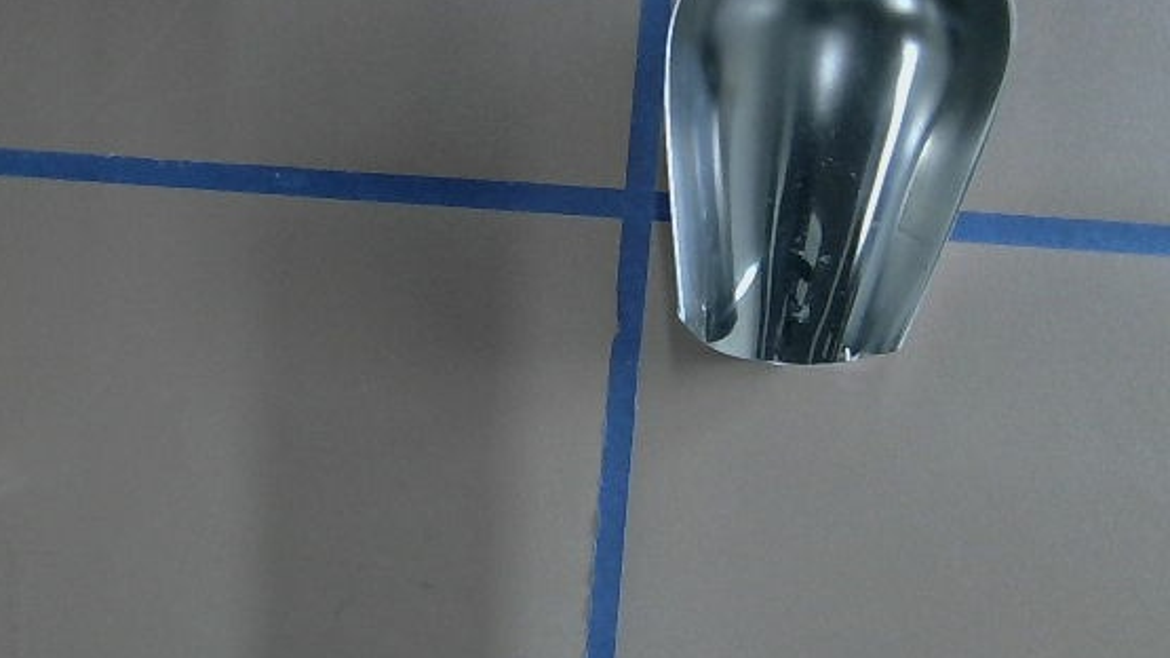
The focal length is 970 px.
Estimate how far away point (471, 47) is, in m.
0.336
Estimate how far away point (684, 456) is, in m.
0.333
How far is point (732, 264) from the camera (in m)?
0.310
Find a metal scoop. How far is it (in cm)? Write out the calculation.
Pixel: (835, 144)
Edge pixels: (665, 74), (1002, 74)
Size in the image = 1002 − 665 = 337 px
Physical size ≈ 9.7 cm
Depth = focal length × physical size ÷ size in the image = 970 × 9.7 ÷ 337 = 27.9 cm
